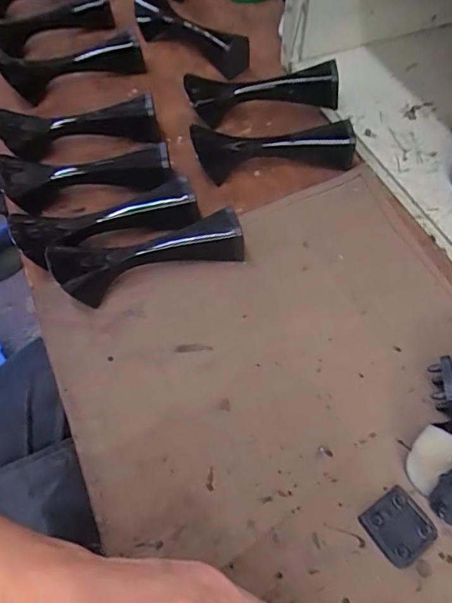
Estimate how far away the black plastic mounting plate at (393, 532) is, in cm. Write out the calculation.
Edge pixels: (375, 501), (421, 555)
Actual size ≈ 3.9 cm
Apparent size = sqrt((421 - 375)^2 + (555 - 501)^2) = 71 px
Focal length ≈ 480 px
Depth = focal length * actual size / apparent size = 480 * 3.9 / 71 = 26.4 cm
